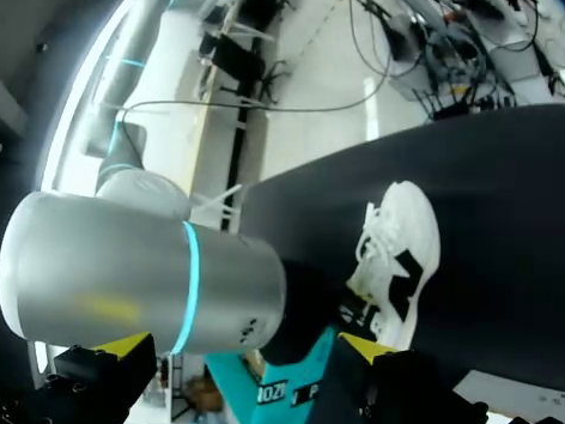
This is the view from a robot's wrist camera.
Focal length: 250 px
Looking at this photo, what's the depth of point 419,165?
About 400 mm from the camera.
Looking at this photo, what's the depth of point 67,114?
About 2089 mm from the camera.
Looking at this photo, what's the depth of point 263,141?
About 2950 mm from the camera.
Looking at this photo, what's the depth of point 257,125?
About 3183 mm from the camera.
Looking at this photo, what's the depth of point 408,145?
About 425 mm from the camera.
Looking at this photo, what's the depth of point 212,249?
About 148 mm from the camera.
